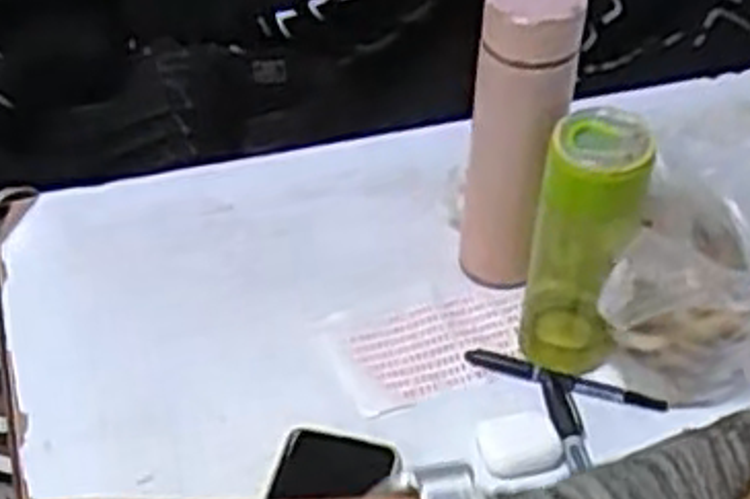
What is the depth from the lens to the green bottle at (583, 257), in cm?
79.6
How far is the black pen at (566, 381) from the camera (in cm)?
85.1
